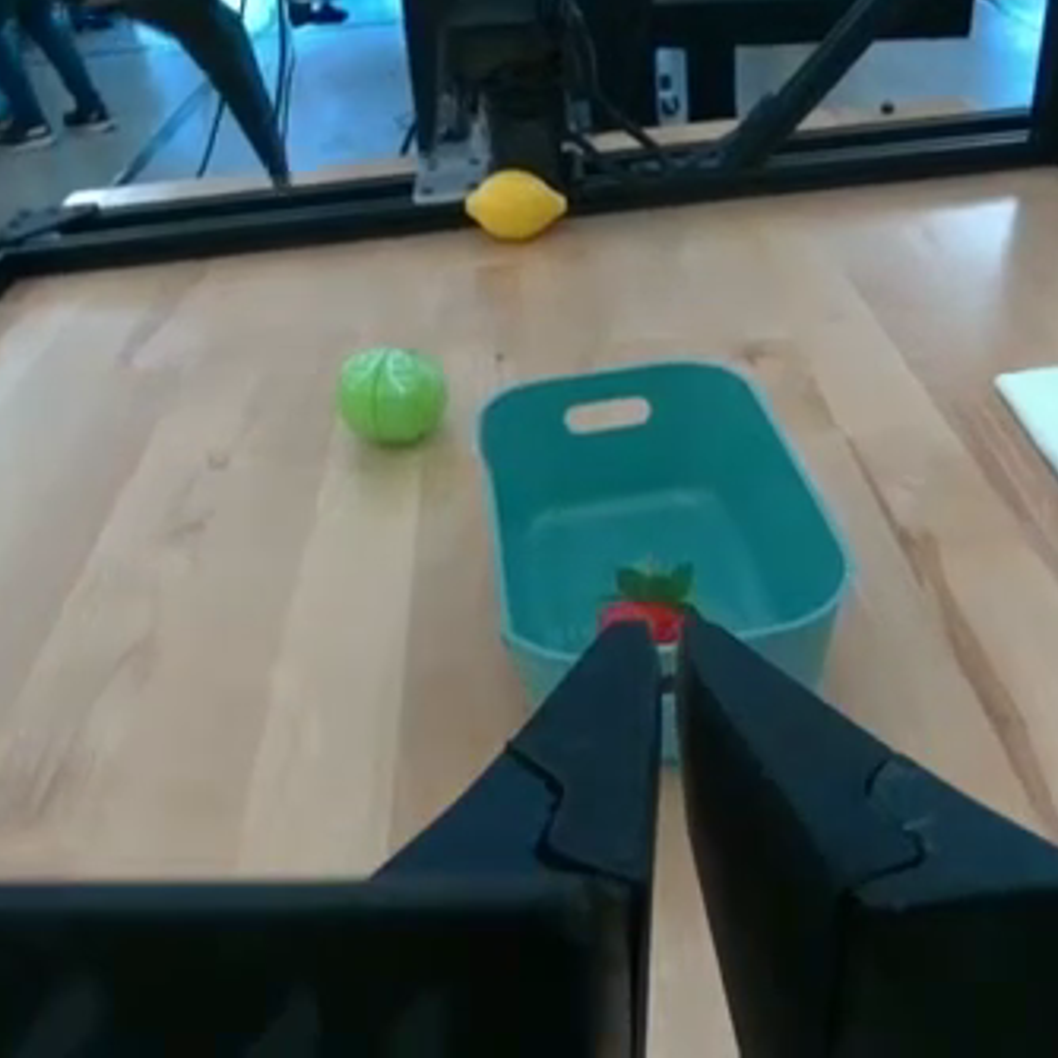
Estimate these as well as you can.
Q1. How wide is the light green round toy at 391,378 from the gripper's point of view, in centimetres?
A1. Looks like 4.7 cm.

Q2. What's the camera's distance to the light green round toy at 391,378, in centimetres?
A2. Somewhere near 44.8 cm.

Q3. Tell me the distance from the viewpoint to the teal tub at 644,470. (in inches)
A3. Estimated at 16.0 in.

